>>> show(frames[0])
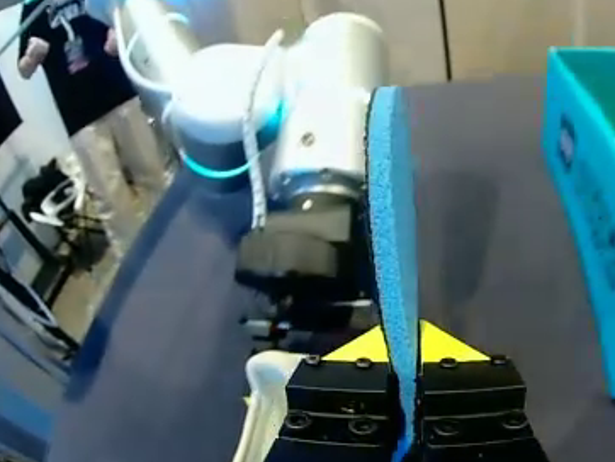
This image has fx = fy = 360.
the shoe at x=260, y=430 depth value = 21.4 cm
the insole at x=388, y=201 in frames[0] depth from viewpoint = 9.4 cm
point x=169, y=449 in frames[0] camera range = 30.5 cm
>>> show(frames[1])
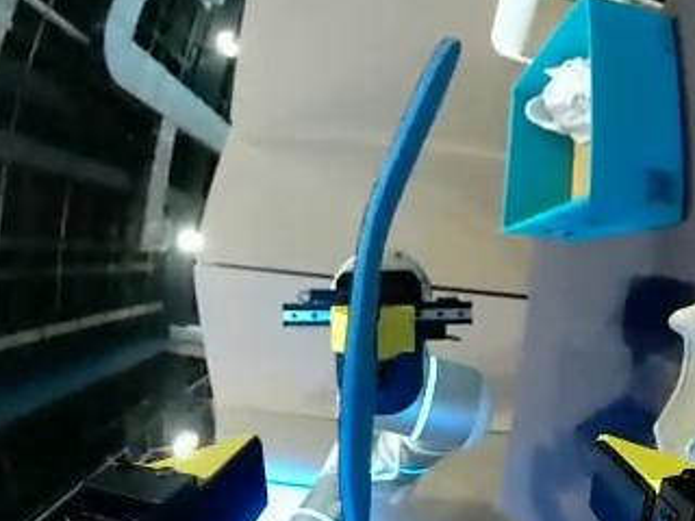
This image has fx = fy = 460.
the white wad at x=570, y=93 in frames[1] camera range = 61.1 cm
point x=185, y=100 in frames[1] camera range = 536.3 cm
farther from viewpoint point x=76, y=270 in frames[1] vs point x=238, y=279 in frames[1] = Point x=76, y=270 in frames[1]
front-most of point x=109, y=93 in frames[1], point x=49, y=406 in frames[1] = Point x=49, y=406 in frames[1]
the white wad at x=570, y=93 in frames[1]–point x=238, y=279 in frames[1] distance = 153.4 cm
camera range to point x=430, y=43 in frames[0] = 123.4 cm
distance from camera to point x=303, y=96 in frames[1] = 196.0 cm
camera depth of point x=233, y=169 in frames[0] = 36.3 cm
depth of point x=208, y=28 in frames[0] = 169.8 cm
